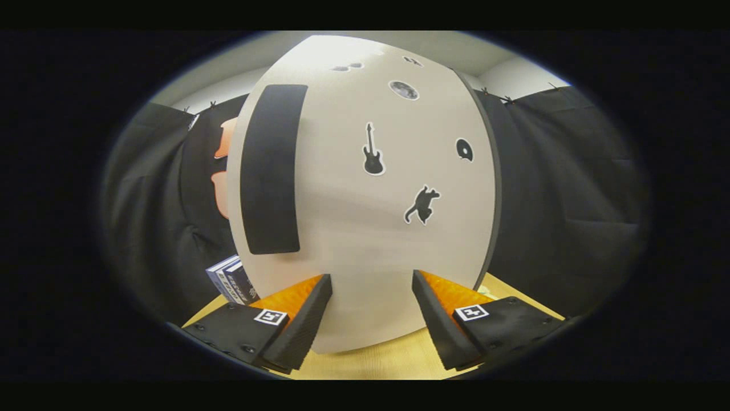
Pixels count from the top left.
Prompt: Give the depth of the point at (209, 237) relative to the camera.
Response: It's 0.741 meters away.

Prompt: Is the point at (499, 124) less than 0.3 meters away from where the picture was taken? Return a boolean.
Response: false

